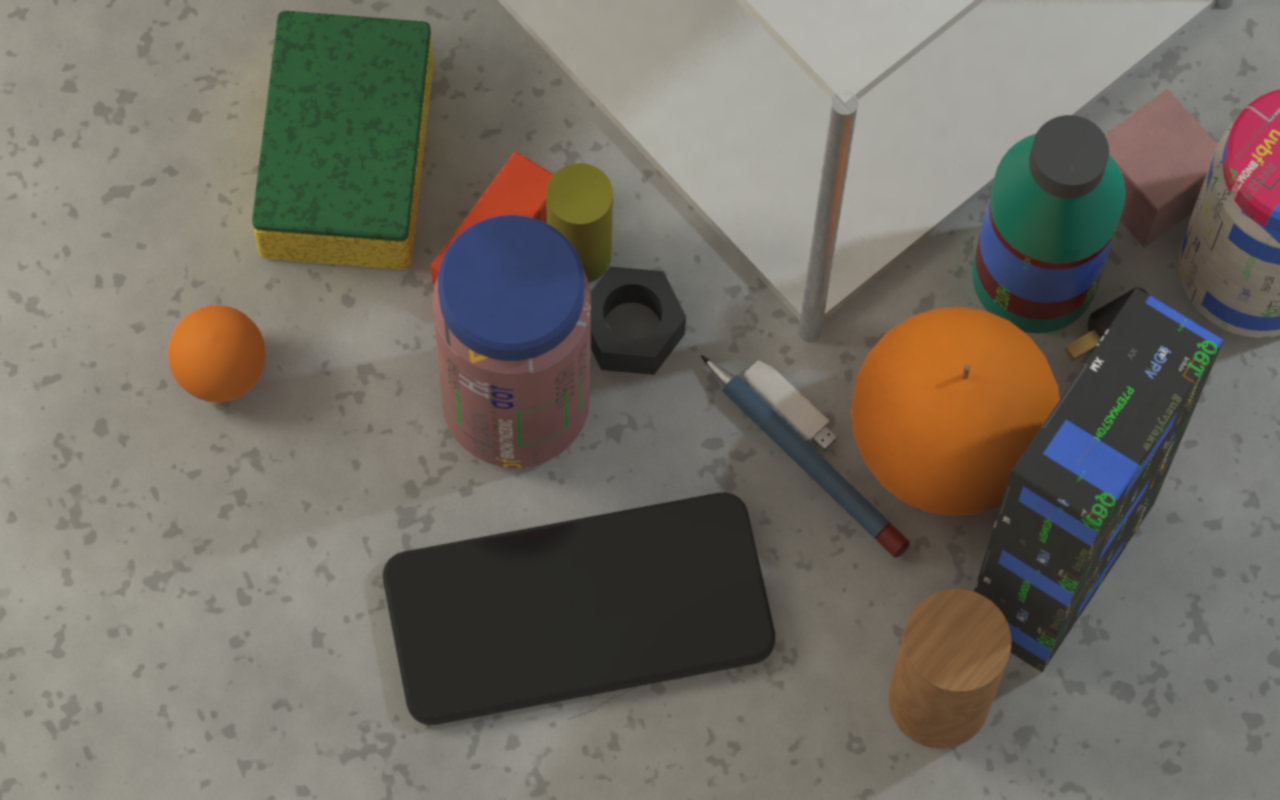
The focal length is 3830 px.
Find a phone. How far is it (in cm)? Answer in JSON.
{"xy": [578, 608], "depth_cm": 154.3}
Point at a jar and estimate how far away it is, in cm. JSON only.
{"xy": [513, 341], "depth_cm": 145.1}
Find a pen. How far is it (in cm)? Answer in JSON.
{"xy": [810, 460], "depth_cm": 156.6}
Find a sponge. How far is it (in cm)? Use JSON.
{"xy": [343, 140], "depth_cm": 158.5}
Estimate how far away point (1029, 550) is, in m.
1.44
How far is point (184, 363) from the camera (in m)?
1.55
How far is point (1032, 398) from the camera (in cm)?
151.4
